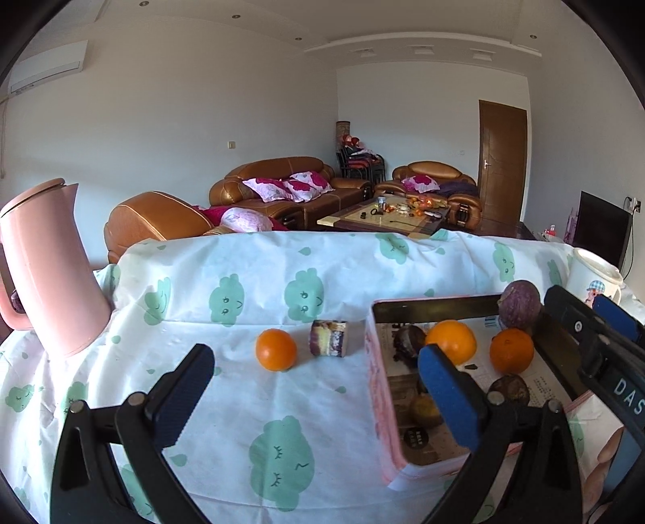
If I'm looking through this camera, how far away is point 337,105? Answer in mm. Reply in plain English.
In this image, the depth of point 337,105 is roughly 3899 millimeters.

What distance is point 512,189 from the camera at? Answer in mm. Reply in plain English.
Measured from the camera, point 512,189 is 2983 millimeters away.

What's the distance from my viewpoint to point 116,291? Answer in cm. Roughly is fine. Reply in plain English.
The camera sees point 116,291 at a depth of 28 centimeters.

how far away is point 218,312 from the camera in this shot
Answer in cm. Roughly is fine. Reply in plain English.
Measured from the camera, point 218,312 is 27 centimeters away.

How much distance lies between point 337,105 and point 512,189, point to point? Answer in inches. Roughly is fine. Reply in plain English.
The straight-line distance between point 337,105 and point 512,189 is 140 inches.

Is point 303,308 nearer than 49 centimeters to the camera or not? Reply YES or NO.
YES

